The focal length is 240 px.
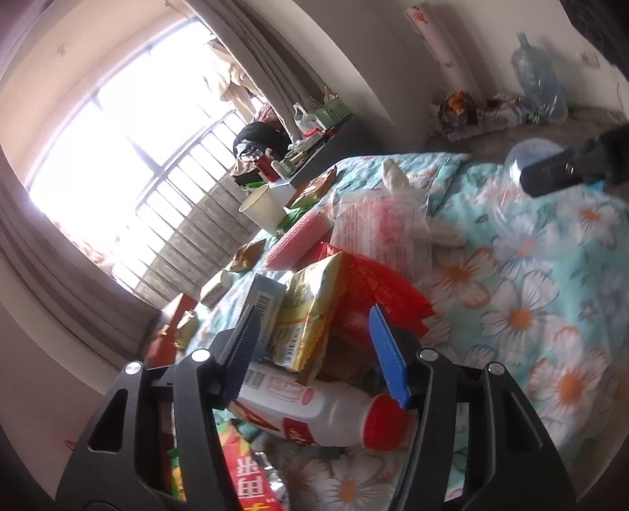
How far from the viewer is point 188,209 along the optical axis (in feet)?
6.706

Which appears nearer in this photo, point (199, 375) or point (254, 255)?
point (199, 375)

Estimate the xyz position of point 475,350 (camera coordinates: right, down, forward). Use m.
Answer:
(0.112, 0.071, 0.133)

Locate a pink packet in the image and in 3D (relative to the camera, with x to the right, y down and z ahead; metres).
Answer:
(299, 240), at (-0.018, -0.010, 0.255)

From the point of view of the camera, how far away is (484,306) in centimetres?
14.8

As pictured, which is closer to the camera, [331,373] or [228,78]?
[331,373]

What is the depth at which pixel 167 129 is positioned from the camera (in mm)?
1881

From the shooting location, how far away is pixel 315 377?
146mm

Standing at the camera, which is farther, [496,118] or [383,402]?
[496,118]

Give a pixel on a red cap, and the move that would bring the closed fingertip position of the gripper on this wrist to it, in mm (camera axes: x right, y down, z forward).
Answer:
[385,423], offset (41, 68, -19)

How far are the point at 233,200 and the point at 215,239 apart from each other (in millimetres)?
426

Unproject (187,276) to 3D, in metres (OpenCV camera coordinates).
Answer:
(-1.270, 0.268, 2.137)

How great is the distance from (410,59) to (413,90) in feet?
0.875

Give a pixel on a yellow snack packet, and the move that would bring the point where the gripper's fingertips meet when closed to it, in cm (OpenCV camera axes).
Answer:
[311,315], offset (-0.3, 0.8, 2.4)

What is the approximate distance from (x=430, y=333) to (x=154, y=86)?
9.605ft

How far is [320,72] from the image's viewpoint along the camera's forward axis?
1.163 meters

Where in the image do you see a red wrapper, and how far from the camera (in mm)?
(389, 287), 155 mm

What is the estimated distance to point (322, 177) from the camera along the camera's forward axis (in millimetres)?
485

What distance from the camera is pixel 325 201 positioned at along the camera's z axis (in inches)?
15.94

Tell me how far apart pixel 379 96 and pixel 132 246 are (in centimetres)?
233.9

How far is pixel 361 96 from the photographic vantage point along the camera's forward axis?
1158mm
